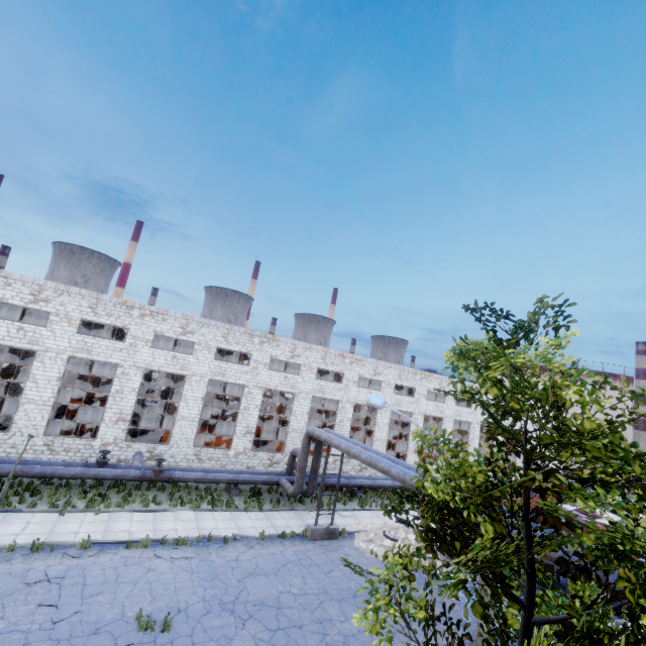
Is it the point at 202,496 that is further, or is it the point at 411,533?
the point at 202,496

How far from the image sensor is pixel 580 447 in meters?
4.65

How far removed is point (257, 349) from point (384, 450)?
16.2 meters

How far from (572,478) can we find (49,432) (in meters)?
31.1

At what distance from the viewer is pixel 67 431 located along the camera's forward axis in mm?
24484

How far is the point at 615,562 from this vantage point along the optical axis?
4281 mm

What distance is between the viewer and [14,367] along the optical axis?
2766 cm

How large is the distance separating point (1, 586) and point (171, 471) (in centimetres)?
939

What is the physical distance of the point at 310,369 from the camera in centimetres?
2895

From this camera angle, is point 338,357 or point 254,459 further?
point 338,357

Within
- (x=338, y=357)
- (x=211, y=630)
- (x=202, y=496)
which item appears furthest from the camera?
(x=338, y=357)

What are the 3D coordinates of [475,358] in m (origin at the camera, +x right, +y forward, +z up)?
(2.69, 5.68, -0.63)

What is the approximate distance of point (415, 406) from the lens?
34.1 meters

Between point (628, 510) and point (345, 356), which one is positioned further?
point (345, 356)

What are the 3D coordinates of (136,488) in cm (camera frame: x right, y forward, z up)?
(-1112, 1928, -985)

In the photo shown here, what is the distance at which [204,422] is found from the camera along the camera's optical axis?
36.5 meters

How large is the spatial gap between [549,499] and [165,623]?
447 inches

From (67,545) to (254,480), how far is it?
1049cm

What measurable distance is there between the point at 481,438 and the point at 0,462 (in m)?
50.4

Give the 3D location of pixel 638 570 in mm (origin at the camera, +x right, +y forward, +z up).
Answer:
(3469, 3553, -2726)

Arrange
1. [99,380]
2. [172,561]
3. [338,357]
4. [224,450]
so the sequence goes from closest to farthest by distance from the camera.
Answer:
[172,561], [224,450], [338,357], [99,380]

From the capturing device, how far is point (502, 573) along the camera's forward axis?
4.53 meters

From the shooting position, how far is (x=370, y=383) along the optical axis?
53688mm
